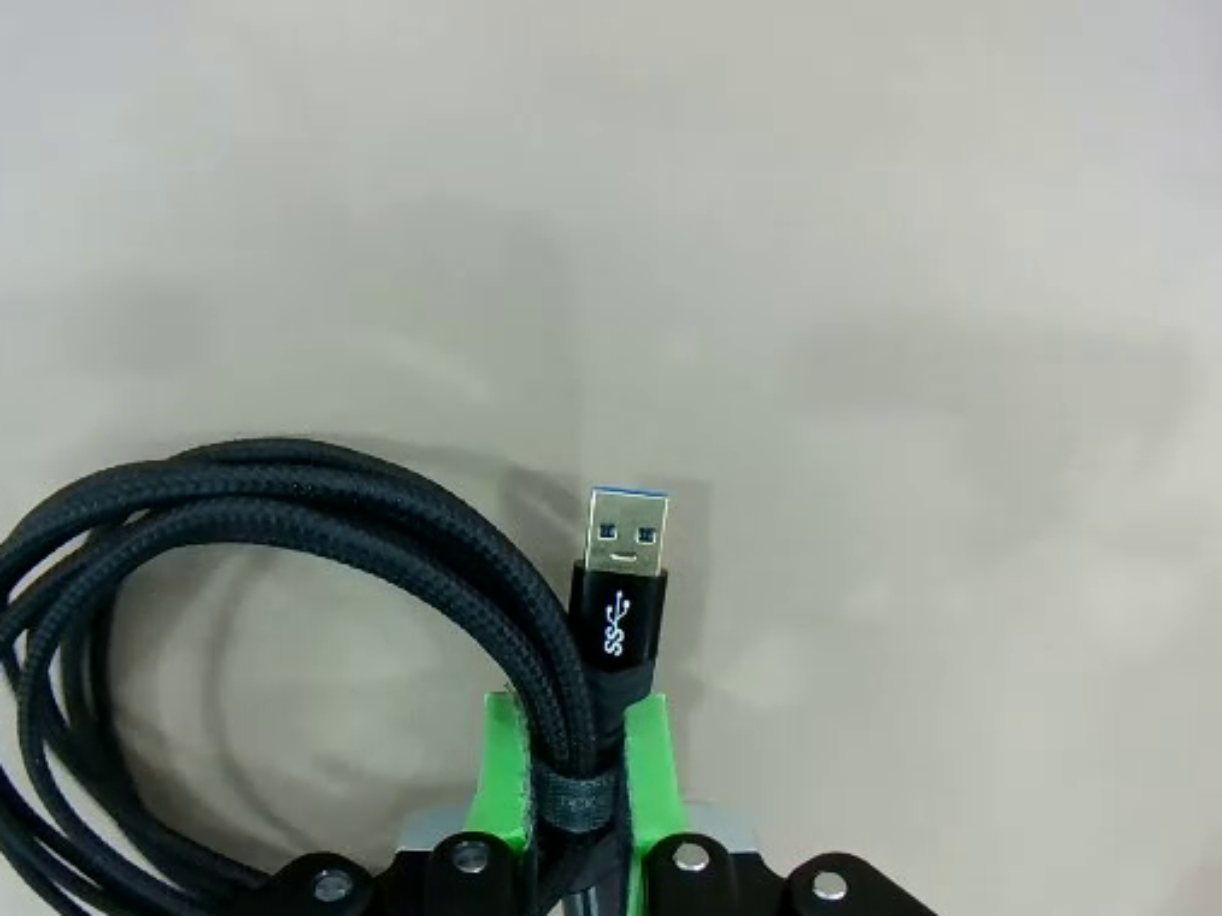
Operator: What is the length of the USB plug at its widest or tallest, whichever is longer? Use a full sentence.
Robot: Measured along its longest side, the USB plug is about 1.1 inches.
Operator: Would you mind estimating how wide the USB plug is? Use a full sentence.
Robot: Width-wise, the USB plug comes in at 0.5 inches.
